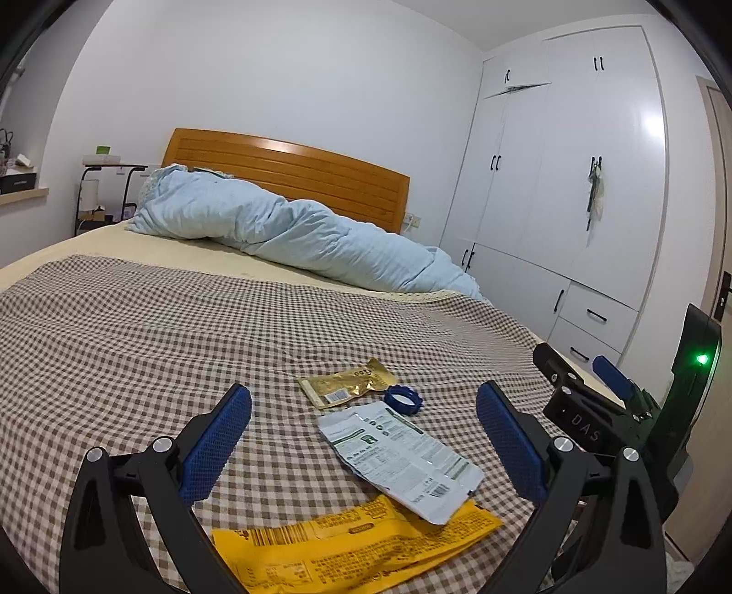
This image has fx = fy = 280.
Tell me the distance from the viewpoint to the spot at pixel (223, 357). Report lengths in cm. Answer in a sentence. The spot at pixel (223, 357) has a depth from the camera of 34.8 centimeters.
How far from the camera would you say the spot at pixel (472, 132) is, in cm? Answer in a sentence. The camera sees the spot at pixel (472, 132) at a depth of 191.8 centimeters.
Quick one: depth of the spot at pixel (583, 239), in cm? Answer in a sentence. The range from the camera to the spot at pixel (583, 239) is 104.9 centimeters.
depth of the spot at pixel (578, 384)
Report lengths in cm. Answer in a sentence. Along the camera's viewing axis, the spot at pixel (578, 384) is 13.0 centimeters out.
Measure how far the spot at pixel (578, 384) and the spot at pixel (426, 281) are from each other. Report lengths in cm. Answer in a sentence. The actual distance between the spot at pixel (578, 384) and the spot at pixel (426, 281) is close to 80.2 centimeters.
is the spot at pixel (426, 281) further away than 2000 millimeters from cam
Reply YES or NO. NO
